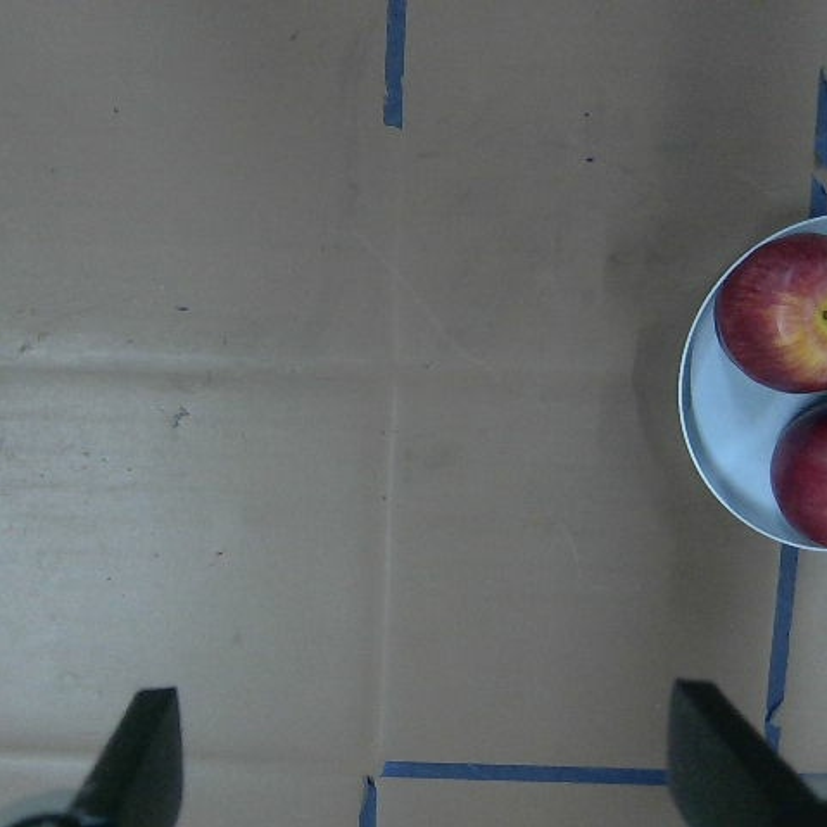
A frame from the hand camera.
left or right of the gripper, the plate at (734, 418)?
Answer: right
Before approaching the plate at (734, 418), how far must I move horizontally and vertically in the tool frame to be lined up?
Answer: right by 0.195 metres, up by 0.029 metres
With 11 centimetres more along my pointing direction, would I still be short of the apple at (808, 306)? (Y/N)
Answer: Y
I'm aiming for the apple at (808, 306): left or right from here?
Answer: right
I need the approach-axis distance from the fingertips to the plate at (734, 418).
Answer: 0.289 metres
